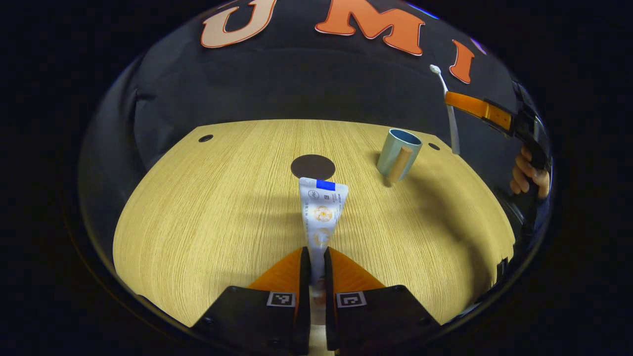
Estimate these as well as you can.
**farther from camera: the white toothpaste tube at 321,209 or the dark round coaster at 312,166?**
The dark round coaster, I'd say.

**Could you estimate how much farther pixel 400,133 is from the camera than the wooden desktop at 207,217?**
0.108m farther.

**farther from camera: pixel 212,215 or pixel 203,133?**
Pixel 203,133 lies farther out.

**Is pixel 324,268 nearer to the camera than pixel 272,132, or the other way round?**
That would be pixel 324,268.

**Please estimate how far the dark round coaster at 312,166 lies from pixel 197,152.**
Estimated: 0.369m.

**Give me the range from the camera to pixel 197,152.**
I'd say 0.381m.

